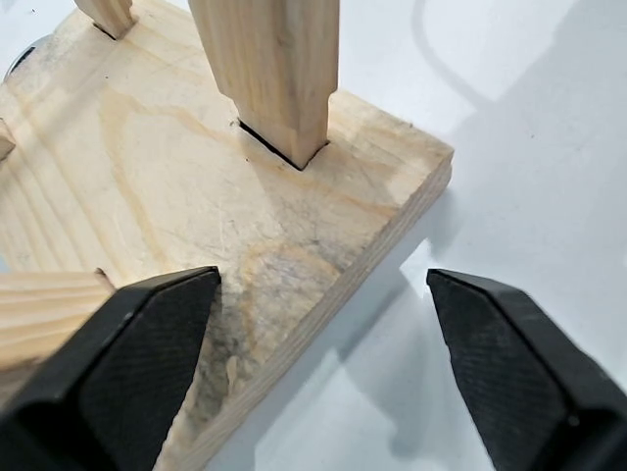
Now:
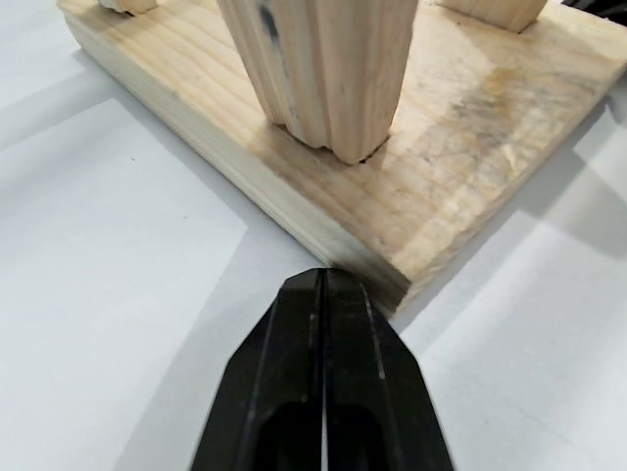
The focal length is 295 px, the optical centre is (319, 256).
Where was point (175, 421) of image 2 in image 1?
out of view
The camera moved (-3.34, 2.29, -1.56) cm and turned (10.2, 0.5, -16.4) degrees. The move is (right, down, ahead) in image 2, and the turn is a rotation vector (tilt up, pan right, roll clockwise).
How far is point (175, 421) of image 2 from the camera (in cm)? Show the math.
In image 1: out of view, so can't triangulate
Depth ≈ 8.7 cm
